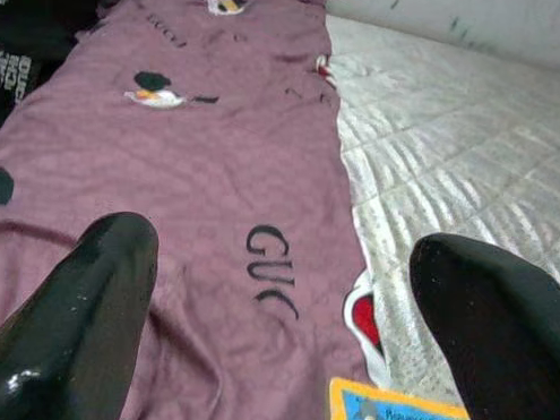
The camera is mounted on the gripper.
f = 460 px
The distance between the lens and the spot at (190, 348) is 10.9 inches.
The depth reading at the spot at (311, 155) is 23.5 inches.
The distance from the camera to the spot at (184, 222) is 17.5 inches.
